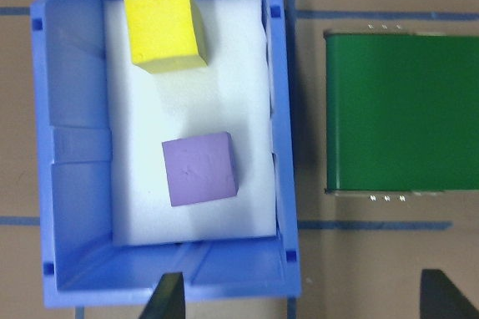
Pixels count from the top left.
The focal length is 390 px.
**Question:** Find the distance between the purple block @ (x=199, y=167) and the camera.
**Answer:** 36.7 cm.

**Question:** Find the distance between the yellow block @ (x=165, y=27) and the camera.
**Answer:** 36.4 cm.

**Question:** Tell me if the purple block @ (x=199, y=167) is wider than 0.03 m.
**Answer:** Yes.

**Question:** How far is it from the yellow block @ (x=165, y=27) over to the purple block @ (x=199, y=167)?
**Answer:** 13.5 cm.

